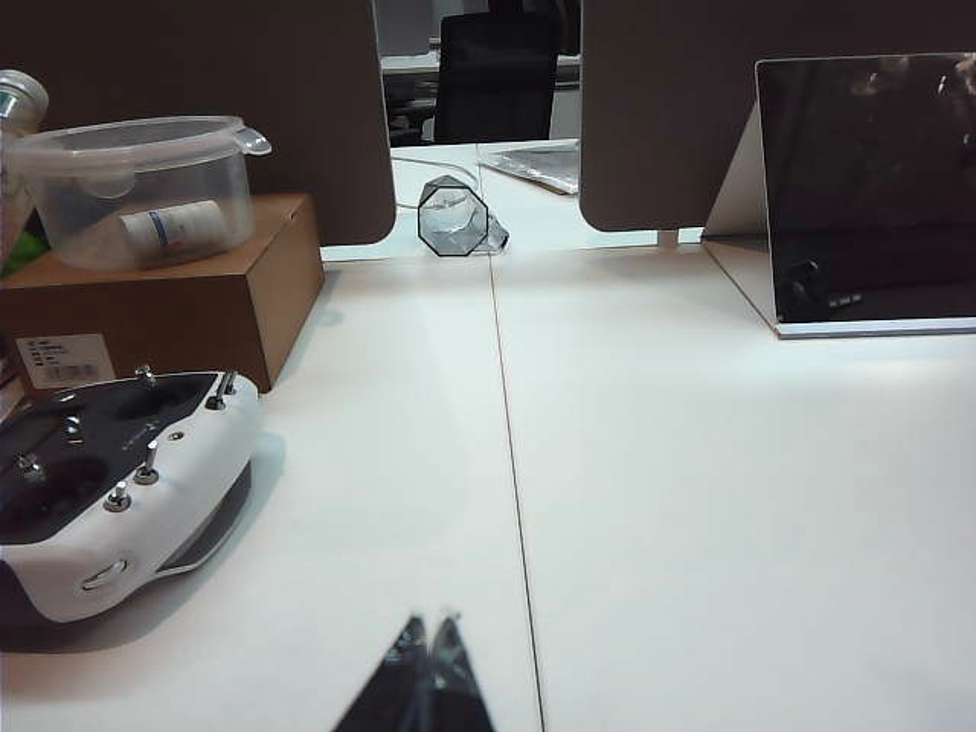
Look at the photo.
The approach depth from the fingertips to the white remote controller located at (116, 473) is about 189 millimetres.
To be in line with the white remote controller located at (116, 473), the fingertips should slide 168 millimetres to the left.
